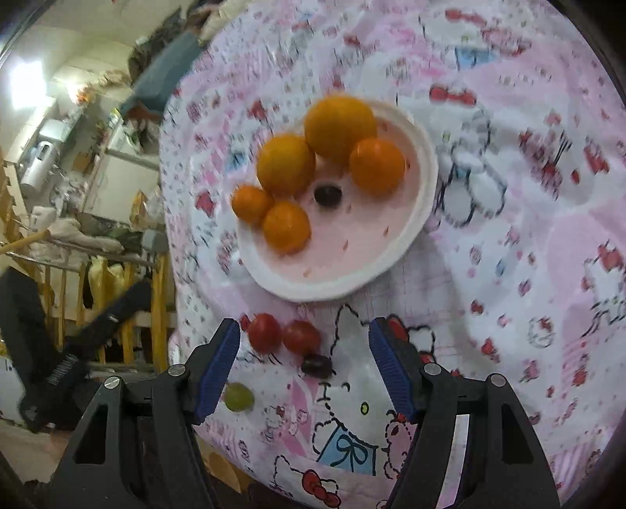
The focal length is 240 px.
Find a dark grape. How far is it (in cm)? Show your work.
Position in the image: (328, 195)
Opposite edges: (313, 196), (342, 196)
Span in the image = 342 - 313 = 29 px
True span ≈ 2.6 cm
Distance = focal length × true span / span in the image = 240 × 2.6 / 29 = 21.5 cm
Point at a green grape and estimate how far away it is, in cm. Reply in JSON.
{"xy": [238, 396], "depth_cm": 21.1}
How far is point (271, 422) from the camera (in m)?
0.196
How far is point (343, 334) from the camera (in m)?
0.183
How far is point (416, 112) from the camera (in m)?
0.158
